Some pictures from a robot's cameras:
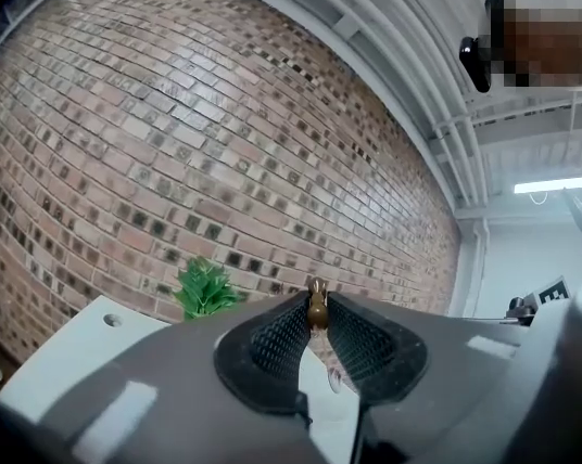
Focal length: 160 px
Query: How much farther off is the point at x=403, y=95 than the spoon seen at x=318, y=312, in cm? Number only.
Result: 85.2
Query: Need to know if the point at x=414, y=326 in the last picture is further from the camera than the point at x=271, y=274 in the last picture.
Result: no
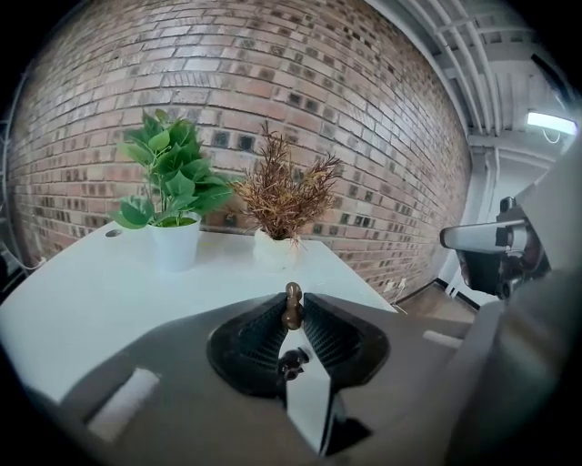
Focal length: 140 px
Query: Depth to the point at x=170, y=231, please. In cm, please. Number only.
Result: 17.7
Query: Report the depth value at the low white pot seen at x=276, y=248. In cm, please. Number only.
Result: 28.0
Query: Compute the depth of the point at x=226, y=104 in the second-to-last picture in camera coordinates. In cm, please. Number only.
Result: 49.0
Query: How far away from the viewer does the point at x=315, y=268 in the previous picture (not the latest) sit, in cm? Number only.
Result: 69.5
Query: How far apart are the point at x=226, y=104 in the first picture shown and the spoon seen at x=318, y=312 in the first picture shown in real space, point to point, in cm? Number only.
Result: 69.6
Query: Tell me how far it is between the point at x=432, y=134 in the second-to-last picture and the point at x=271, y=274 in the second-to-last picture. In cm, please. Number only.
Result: 212.1
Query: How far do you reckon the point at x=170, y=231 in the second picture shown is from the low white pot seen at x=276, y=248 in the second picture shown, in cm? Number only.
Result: 19.7
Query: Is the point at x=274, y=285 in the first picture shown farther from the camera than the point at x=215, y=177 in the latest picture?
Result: yes
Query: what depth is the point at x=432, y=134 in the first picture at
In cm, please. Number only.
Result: 121.7
